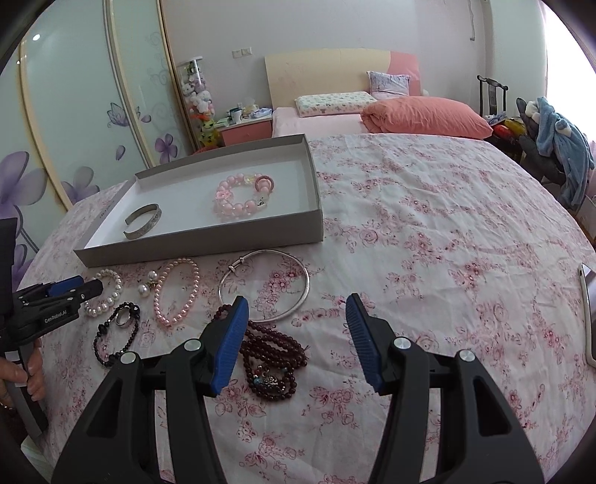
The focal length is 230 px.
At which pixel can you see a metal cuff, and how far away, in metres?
[143,222], 0.273 metres

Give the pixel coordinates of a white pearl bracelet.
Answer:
(106, 294)

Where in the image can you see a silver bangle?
[265,287]

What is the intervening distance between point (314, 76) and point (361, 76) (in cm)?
44.4

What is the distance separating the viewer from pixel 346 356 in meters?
0.13

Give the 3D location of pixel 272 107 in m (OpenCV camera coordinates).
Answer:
(-0.245, -1.283, 1.919)

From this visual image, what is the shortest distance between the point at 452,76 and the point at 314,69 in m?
1.60

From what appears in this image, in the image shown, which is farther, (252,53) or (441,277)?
(252,53)

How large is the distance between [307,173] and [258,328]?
207 mm

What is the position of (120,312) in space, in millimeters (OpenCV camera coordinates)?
(-173, 69, 166)

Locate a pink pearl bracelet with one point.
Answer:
(179, 290)

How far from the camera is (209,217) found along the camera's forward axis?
0.25 metres

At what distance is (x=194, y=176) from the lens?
13.51 inches

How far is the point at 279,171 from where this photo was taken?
0.31 metres

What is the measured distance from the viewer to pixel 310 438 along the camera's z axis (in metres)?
0.09

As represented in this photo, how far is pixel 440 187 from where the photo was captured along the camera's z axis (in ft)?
0.81

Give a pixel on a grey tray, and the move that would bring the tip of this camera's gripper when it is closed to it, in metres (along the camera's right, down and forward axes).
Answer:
(209, 238), offset (-0.078, -0.039, 0.061)

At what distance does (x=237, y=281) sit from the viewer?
18.3cm

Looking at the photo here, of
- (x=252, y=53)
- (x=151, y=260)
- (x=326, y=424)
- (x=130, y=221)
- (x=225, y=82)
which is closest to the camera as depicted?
(x=326, y=424)

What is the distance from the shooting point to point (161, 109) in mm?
1450

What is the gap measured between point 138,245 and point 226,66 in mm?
2217

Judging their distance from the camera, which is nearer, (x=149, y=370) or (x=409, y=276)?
(x=149, y=370)

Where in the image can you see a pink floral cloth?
(428, 231)
